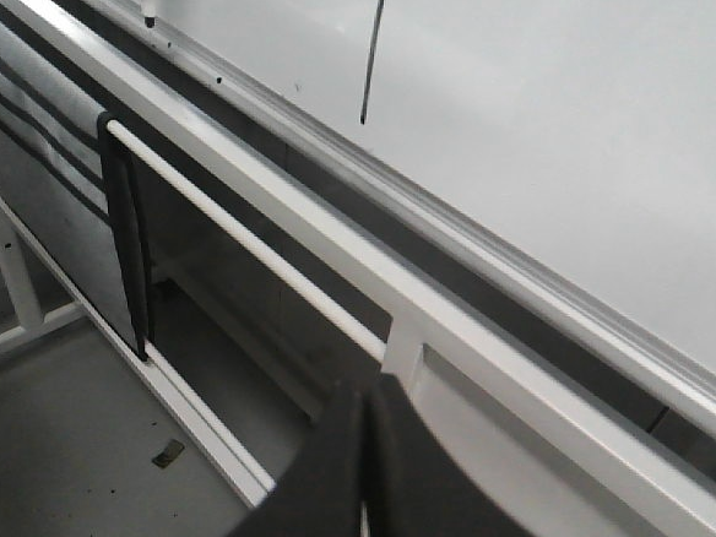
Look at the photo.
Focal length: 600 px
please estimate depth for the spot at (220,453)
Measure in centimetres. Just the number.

59.5

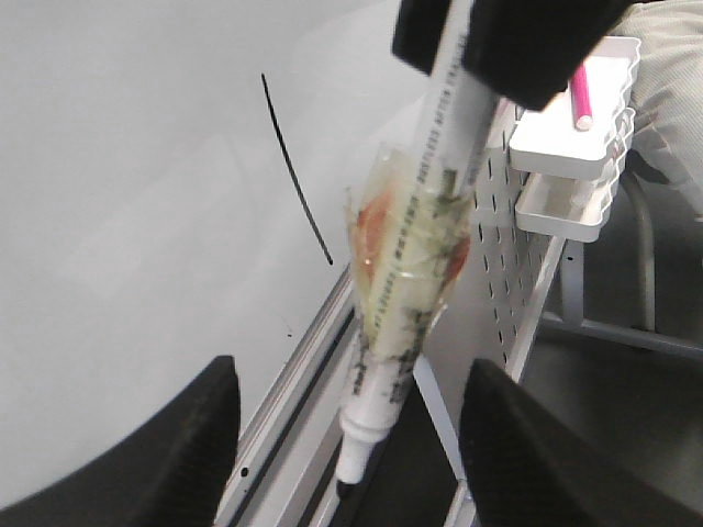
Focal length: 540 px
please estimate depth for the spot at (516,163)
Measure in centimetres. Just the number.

50.3

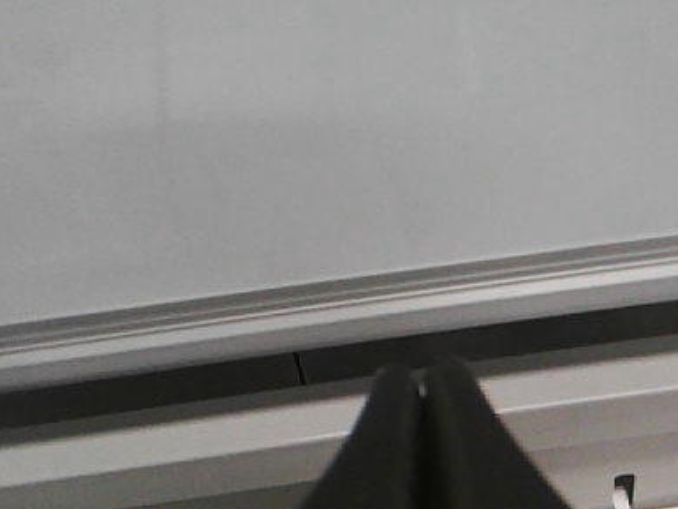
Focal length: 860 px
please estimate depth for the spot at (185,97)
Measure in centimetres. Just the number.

19.5

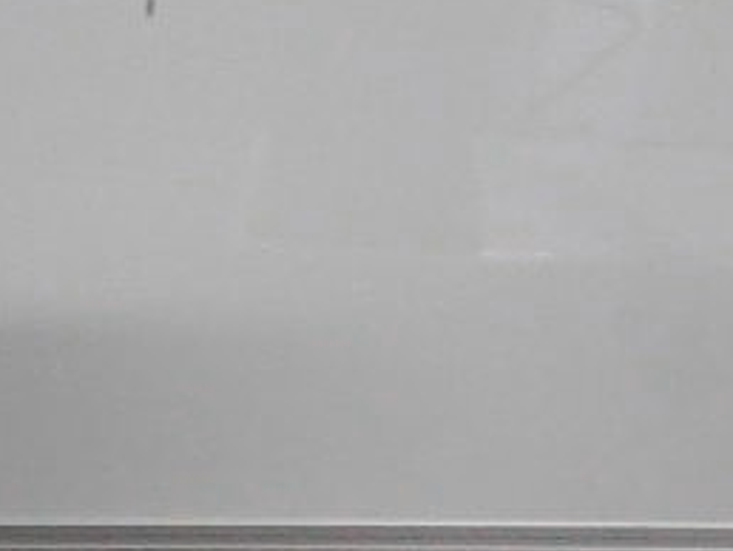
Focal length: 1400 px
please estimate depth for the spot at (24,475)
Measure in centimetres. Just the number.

25.0

